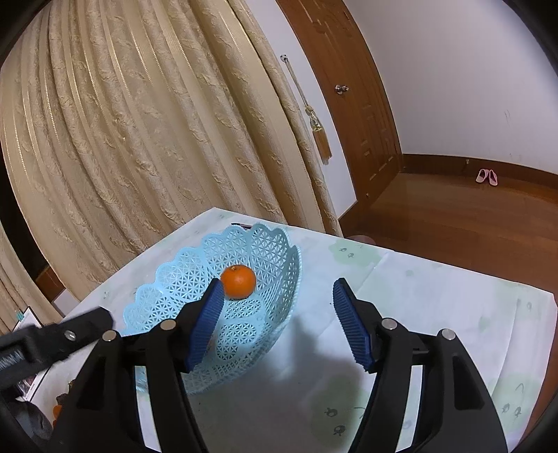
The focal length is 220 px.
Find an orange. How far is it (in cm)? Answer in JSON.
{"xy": [237, 279], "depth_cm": 21.6}
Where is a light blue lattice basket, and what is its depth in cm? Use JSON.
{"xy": [250, 324], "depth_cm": 18.8}
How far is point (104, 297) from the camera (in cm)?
37.8
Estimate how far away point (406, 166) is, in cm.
190.7
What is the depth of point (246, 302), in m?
0.22
